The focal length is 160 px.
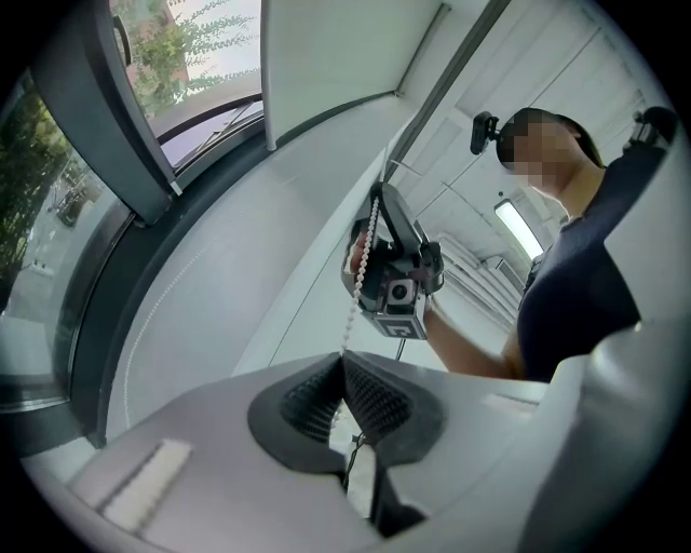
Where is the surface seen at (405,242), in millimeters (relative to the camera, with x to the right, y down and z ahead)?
(74, -36, 179)

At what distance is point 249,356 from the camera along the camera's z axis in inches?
10.66

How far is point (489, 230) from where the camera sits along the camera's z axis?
5.368 ft

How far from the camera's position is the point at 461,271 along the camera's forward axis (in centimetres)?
207.9

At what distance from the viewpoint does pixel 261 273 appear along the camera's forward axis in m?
0.259

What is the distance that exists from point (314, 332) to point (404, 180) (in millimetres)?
2041

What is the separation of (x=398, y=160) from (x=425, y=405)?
1.885 metres

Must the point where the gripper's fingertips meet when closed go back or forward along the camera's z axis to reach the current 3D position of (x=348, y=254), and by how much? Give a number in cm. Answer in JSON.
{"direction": "forward", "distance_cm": 7.4}

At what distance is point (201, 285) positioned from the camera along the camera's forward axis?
9.03 inches

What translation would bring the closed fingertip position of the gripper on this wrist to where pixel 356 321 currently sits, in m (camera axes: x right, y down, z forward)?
(0.180, 0.510, 1.777)

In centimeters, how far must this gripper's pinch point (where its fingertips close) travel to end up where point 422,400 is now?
6.5

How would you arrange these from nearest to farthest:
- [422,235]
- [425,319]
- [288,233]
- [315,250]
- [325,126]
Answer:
[422,235], [425,319], [288,233], [315,250], [325,126]

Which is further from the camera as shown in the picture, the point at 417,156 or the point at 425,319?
the point at 417,156

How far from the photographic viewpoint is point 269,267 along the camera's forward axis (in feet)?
0.869

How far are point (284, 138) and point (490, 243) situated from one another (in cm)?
263.7

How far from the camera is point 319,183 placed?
342mm

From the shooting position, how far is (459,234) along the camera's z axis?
77.02 inches

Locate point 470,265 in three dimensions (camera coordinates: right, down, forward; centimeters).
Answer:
(185.3, -12.7, 198.5)

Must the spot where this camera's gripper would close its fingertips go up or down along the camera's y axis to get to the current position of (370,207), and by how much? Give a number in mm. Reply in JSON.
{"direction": "up", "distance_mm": 123}

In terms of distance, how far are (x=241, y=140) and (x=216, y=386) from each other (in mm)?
438

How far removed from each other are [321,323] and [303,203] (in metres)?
1.604

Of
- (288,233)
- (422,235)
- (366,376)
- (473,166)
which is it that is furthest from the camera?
(473,166)

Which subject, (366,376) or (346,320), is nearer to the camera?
(366,376)

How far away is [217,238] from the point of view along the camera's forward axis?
0.258 m

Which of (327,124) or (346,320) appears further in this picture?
(346,320)

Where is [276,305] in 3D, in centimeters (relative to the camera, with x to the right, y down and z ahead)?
(-11.7, 5.7, 28.4)

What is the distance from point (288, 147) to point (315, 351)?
1.742 m
